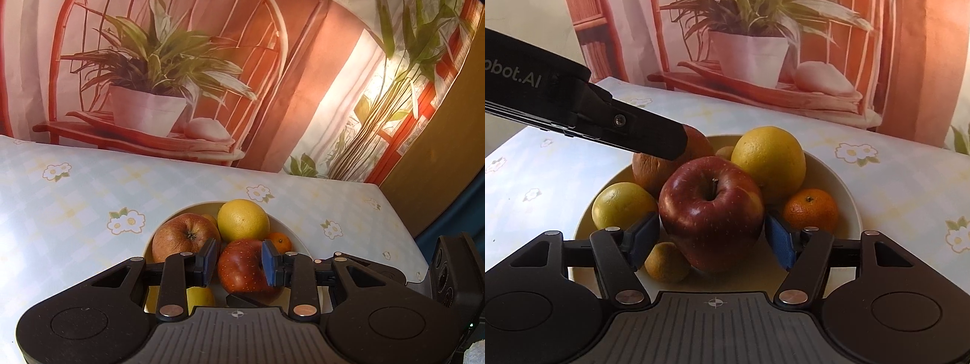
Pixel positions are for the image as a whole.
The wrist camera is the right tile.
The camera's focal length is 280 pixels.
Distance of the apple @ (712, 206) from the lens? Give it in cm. 12.0 centimetres
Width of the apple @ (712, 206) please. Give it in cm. 4.8 centimetres
